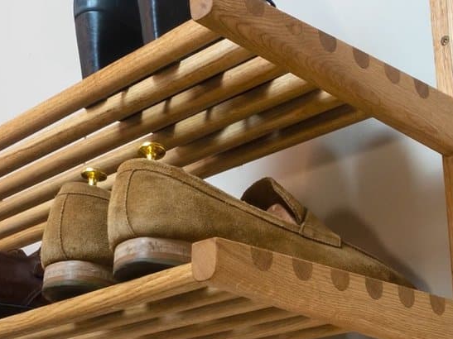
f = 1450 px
Q: Tell me: the wooden dowel rod at (121,155) or the pair of suede shoes at (173,225), which is nearer the camera?
A: the pair of suede shoes
Q: What's the physical length of the pair of suede shoes at (173,225)?
A: 0.33 m
